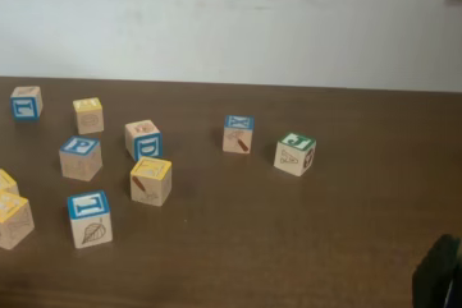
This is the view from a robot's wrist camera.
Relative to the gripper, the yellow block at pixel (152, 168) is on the left.
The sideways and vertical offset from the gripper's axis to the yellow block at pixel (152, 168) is 2.6 centimetres left and 11.7 centimetres down.
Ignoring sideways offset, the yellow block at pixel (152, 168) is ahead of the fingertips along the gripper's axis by 25.5 centimetres.
